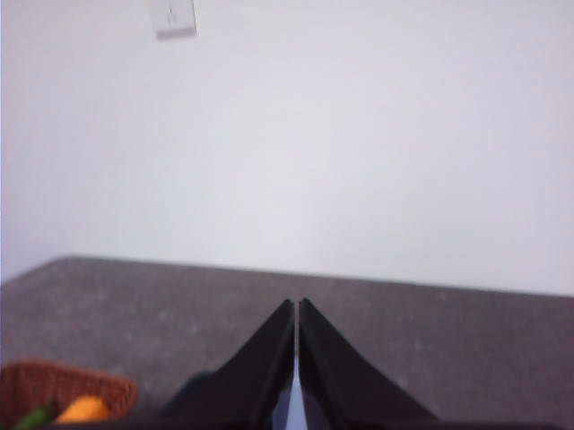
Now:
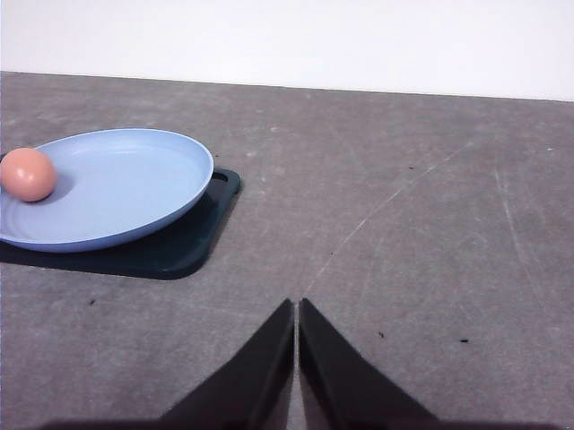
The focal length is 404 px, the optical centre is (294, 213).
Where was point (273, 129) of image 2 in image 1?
[417, 344]
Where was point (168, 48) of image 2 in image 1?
[314, 249]
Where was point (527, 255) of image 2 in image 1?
out of view
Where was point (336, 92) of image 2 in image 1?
[472, 291]
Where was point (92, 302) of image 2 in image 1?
out of view
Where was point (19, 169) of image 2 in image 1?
hidden
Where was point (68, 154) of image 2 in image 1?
hidden
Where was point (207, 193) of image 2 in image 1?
out of view
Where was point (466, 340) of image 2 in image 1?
out of view
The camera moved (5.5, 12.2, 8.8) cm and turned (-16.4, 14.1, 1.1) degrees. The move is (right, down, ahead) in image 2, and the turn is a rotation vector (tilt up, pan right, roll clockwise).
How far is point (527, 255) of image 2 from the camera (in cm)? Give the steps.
In image 1: out of view, so can't triangulate
Depth: about 34.0 cm
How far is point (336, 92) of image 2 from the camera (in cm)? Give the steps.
In image 1: (472, 291)
Lens distortion: small
Corrected for the turn = (472, 291) rotated by (16.4, -14.1, -1.1) degrees = (361, 170)
Parallax in y = 170 - 92 = 78 px
Pixels from centre = 170 - 213 = -43 px
Depth = (focal length * move down - pixels from centre * move ahead) / parallax = (404 * 12.2 - (-43) * 8.8) / 78 = (4928.8 - (-378.4)) / 78 = 5307.2 / 78 = 68.0 cm
